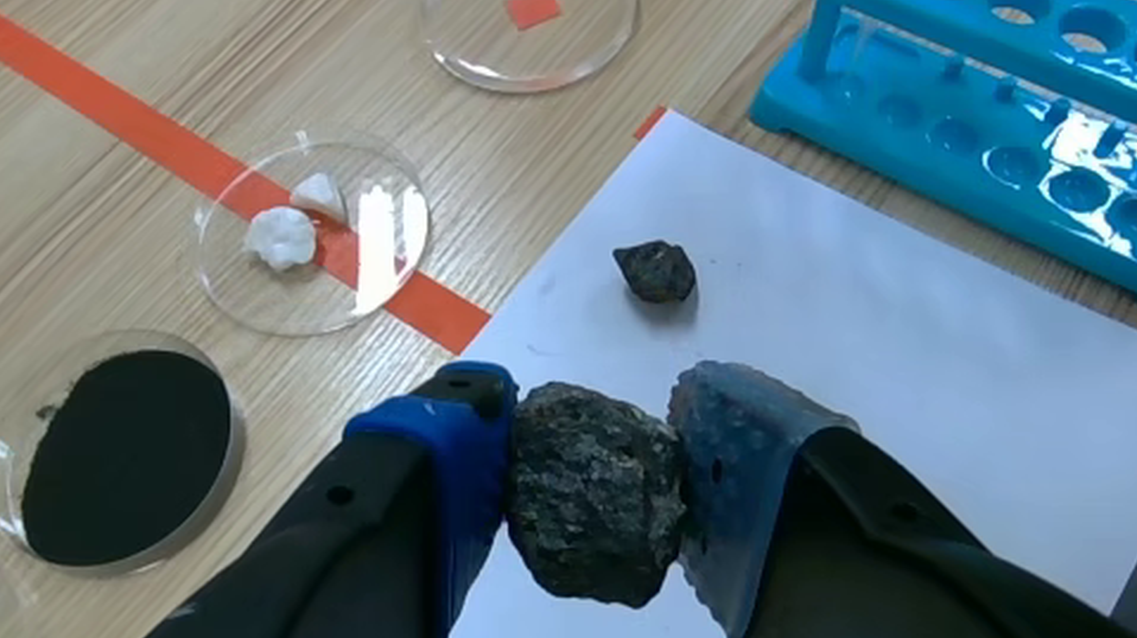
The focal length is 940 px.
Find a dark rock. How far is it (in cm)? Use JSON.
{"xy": [592, 492], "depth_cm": 12.8}
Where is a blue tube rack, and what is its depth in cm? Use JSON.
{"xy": [957, 107], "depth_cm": 33.6}
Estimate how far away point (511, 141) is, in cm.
36.8
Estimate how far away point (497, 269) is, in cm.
34.2
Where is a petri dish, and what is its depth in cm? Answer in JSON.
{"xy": [530, 10], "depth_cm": 39.7}
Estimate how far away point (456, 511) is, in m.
0.116
